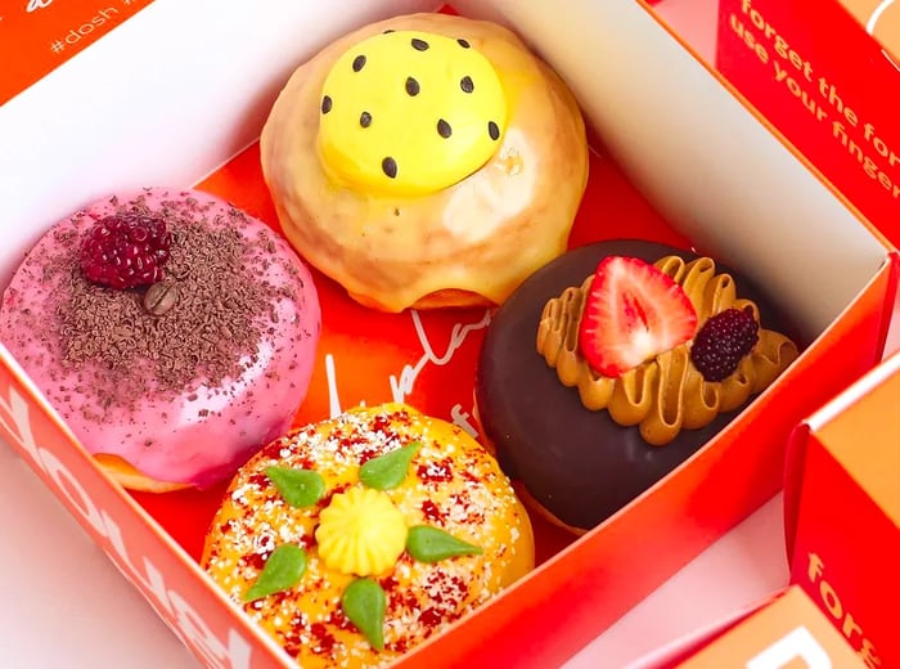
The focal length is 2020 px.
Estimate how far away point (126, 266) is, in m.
0.542
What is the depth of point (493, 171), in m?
0.565
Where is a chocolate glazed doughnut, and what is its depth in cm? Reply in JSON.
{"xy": [556, 412], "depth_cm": 53.1}
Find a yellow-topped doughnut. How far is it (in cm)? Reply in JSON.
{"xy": [437, 178], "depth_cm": 55.8}
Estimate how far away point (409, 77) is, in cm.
56.0
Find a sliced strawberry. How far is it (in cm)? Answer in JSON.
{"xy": [633, 315], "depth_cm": 52.4}
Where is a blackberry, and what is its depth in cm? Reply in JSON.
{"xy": [125, 251], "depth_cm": 54.2}
